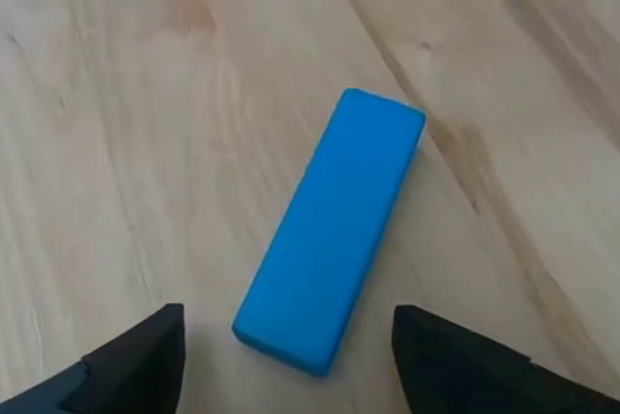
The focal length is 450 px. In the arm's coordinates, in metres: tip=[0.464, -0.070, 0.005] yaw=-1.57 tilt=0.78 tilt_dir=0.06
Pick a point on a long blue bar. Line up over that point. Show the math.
Long blue bar: at (330, 230)
Spot straight below the gripper: (292, 332)
Error right in the picture: about 0.010 m
Error up in the picture: about 0.023 m
Picture right, in the arm's axes = (cos(yaw), sin(yaw)) = (cos(-1.57), sin(-1.57)) = (0.001, -1.000)
Picture up, in the arm's axes = (-sin(yaw), cos(yaw)) = (1.000, 0.001)
Move = error right * picture right + error up * picture up = 0.010 * (0.001, -1.000) + 0.023 * (1.000, 0.001) = (0.023, -0.010) m
Goal = tip + move = (0.464, -0.070) + (0.023, -0.010) = (0.487, -0.080) m
Length of the move = sqrt(0.023^2 + (-0.010)^2) = 0.025 m
Lined up to begin with (within 0.02 m)? 0.025 >= 0.02, so no
